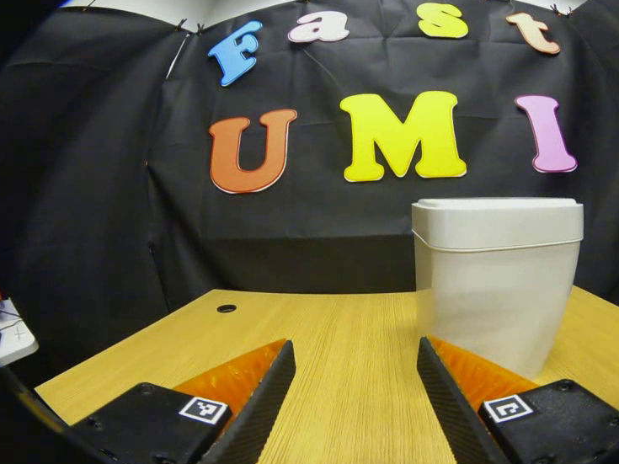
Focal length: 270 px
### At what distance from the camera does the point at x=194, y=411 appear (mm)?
About 68 mm

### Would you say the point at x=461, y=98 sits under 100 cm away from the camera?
Yes

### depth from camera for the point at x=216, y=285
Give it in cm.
About 88.4 cm

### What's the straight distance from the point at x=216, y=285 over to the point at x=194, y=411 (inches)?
About 34.4 in

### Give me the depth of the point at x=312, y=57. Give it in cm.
About 74.7 cm

